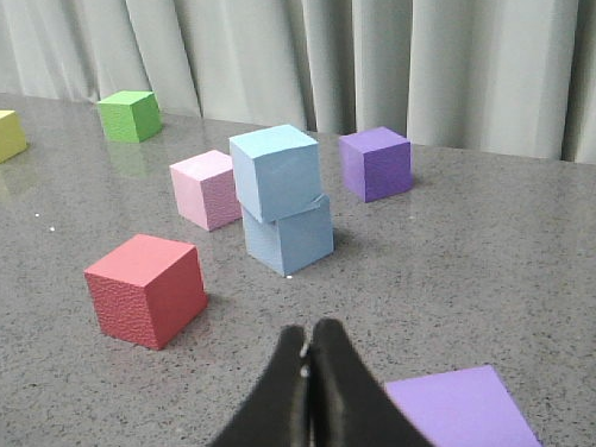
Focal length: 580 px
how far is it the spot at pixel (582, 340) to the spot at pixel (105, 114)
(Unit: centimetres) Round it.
About 71 centimetres.
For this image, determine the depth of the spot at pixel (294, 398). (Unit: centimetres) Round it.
The spot at pixel (294, 398) sits about 9 centimetres away.
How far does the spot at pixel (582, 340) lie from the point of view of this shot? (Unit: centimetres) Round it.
Roughly 43 centimetres from the viewpoint.
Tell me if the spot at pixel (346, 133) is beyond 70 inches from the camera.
nope
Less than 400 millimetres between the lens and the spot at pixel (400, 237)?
nope
